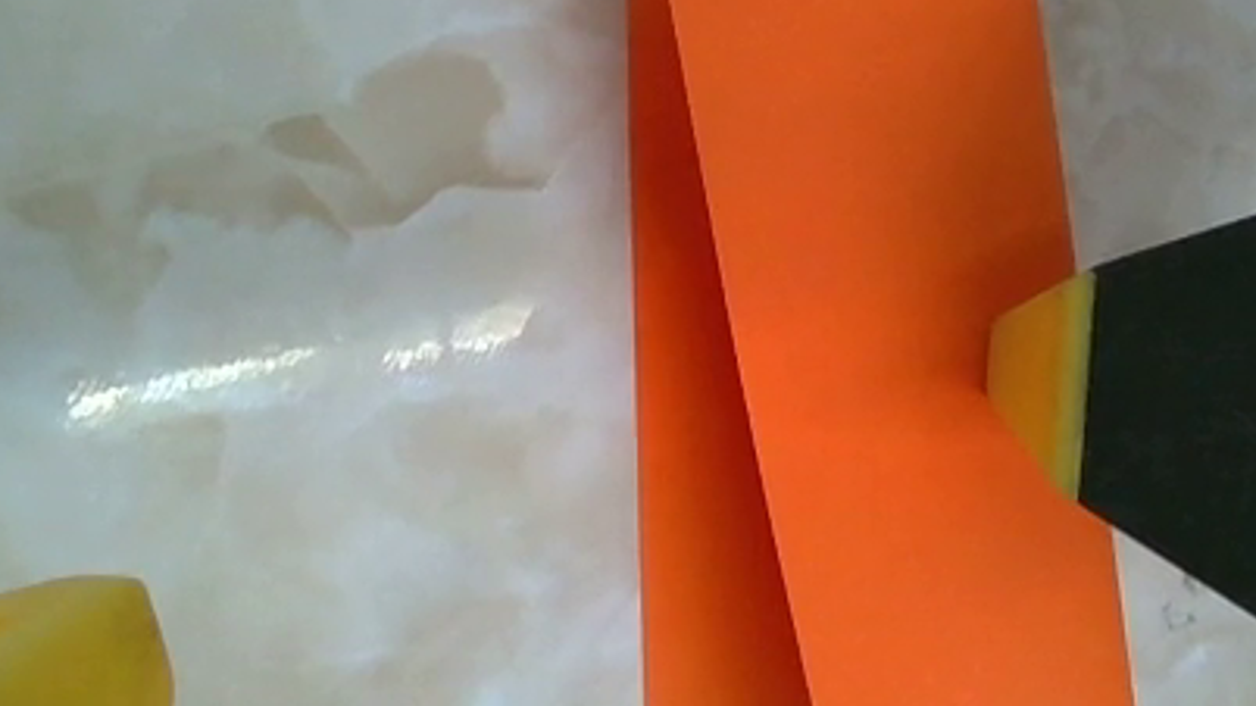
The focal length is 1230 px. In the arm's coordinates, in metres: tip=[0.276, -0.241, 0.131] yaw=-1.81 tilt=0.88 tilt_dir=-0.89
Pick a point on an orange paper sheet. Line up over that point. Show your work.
Orange paper sheet: pixel (888, 654)
Where the gripper would land: (320, 544)
Offset right in the image ≈ 0.084 m
Offset up in the image ≈ -0.018 m
Image right, in the arm's axes = (cos(yaw), sin(yaw)) = (cos(-1.81), sin(-1.81)) = (-0.237, -0.972)
Image up, in the arm's axes = (-sin(yaw), cos(yaw)) = (0.972, -0.237)
Move = offset right × image right + offset up × image up = 0.084 × (-0.237, -0.972) + (-0.018) × (0.972, -0.237) = (-0.037, -0.077) m
Goal = tip + move = (0.276, -0.241) + (-0.037, -0.077) = (0.239, -0.318) m
Distance to move = √((-0.037)² + (-0.077)²) = 0.085 m
Already lined up (within 0.02 m)? 0.085 ≥ 0.02, so no
